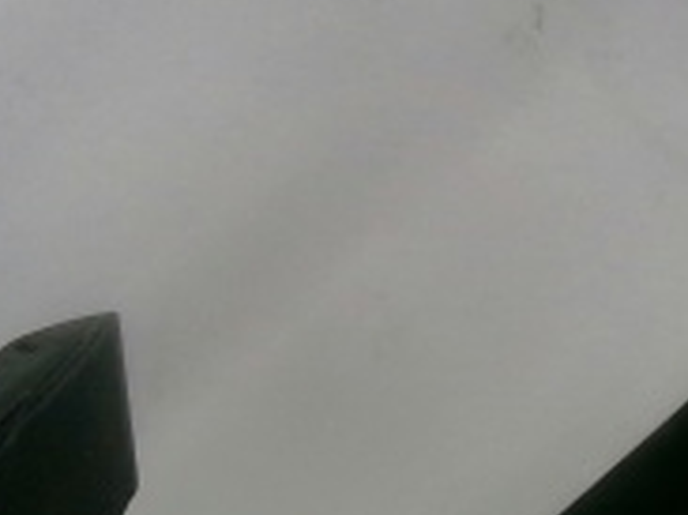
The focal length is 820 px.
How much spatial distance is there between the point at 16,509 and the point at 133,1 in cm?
17.7

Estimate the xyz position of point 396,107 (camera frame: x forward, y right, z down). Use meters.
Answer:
(0.230, 0.015, -0.042)

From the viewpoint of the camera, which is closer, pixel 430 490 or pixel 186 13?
pixel 186 13

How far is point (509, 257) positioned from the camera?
0.24m

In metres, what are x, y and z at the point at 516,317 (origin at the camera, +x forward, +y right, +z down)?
(0.239, 0.051, 0.018)

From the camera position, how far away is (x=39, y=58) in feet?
0.74

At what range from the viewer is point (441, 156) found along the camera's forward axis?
232mm

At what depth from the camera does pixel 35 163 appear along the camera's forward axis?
228mm

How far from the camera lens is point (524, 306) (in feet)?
0.78

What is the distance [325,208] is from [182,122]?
0.05m

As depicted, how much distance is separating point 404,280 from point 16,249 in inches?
4.27

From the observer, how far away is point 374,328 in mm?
238

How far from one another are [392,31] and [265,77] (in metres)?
0.04

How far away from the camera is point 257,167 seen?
0.23 meters

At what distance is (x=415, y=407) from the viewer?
0.791 feet

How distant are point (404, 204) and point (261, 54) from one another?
0.186 ft

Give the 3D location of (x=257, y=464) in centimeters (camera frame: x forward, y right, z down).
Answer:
(24.2, -2.6, 6.2)

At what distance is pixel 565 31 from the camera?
0.752 ft

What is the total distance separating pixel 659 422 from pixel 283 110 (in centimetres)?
14.7
